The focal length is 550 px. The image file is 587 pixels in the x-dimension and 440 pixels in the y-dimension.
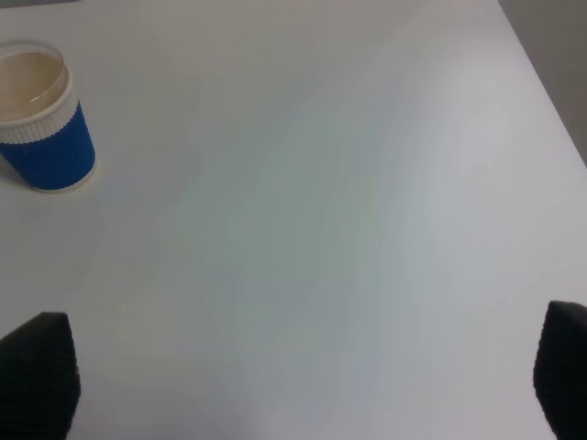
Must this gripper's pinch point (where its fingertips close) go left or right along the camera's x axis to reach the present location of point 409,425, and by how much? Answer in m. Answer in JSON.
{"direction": "right", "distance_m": 0.066}

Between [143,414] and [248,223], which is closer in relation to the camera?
[143,414]

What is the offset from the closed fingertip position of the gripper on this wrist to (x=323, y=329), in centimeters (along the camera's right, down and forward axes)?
(1.7, 4.0, 24.9)

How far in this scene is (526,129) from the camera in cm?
47.6

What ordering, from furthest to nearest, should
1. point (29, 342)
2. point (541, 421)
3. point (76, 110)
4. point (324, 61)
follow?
point (324, 61) > point (76, 110) > point (541, 421) > point (29, 342)

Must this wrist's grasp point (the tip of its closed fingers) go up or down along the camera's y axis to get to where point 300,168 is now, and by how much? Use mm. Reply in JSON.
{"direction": "up", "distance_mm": 76}

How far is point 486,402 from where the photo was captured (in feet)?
1.11

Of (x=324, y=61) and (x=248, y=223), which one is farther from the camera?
(x=324, y=61)

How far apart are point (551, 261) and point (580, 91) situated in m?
0.54

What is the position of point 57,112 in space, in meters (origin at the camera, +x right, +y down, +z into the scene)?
(-0.159, -0.076, 0.379)

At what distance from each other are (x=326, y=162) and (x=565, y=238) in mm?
189

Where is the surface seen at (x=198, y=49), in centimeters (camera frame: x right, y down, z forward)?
(-9.1, -17.1, 54.7)

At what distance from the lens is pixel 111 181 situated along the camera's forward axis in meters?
0.45

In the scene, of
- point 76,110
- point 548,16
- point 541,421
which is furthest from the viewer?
point 548,16

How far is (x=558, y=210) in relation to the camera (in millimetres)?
425

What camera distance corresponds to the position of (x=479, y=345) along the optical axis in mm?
361

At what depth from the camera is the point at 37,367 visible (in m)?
0.10

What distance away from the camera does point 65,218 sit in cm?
42.7

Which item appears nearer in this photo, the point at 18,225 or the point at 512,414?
the point at 512,414

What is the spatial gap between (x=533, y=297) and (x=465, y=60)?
0.26 m

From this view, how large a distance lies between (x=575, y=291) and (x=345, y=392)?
177 mm

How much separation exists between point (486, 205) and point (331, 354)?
17.3 centimetres

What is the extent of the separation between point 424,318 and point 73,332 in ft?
0.77

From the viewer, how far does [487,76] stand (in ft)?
1.69

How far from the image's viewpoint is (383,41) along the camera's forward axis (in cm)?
55.0

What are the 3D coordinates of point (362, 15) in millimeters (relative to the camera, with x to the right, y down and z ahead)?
(74, -216, 577)

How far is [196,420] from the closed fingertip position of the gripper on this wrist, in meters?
0.24
